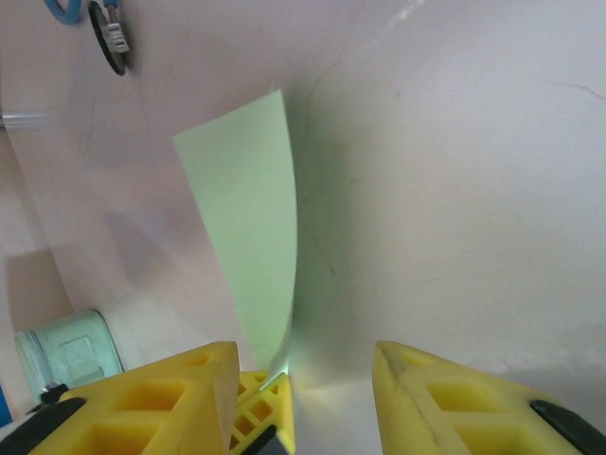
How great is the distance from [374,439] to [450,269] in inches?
4.02

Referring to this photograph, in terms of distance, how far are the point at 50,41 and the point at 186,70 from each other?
27.5cm

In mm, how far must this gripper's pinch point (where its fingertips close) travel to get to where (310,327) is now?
101

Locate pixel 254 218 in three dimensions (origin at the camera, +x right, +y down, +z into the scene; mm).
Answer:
(-25, -5, 202)

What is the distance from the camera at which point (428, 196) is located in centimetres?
12.9

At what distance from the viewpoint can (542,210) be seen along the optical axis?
10.5 cm

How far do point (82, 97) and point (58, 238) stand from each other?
363 millimetres

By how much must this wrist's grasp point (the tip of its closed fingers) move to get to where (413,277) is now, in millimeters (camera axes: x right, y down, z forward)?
(41, -15, 47)

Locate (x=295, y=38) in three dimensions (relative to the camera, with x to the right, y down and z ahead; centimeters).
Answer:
(-0.2, -7.8, 15.3)

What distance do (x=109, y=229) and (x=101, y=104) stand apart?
13.8 centimetres

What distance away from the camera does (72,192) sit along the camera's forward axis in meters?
0.480

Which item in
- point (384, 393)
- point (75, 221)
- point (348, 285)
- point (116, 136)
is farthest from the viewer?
point (75, 221)

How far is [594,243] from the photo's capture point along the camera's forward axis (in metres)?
0.098

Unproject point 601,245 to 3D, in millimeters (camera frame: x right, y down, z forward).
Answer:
(79, 5, 97)

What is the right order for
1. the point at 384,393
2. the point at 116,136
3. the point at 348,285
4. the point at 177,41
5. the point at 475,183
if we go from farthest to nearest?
1. the point at 116,136
2. the point at 177,41
3. the point at 348,285
4. the point at 475,183
5. the point at 384,393

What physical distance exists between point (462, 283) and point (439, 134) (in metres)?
0.051

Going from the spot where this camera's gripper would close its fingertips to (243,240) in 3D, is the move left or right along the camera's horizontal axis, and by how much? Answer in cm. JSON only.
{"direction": "left", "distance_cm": 3.4}

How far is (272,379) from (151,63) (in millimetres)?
215

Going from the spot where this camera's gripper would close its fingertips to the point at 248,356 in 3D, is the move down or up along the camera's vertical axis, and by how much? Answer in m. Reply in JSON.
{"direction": "down", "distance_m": 0.053}

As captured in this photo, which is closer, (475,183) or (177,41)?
(475,183)

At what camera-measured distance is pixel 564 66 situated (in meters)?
0.094

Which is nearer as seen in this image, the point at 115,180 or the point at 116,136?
the point at 116,136

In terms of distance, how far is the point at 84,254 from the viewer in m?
0.513

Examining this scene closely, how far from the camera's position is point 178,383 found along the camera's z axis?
0.232ft

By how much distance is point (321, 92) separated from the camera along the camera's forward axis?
0.494 feet

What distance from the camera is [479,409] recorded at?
6.9 cm

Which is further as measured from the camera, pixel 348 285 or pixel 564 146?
pixel 348 285
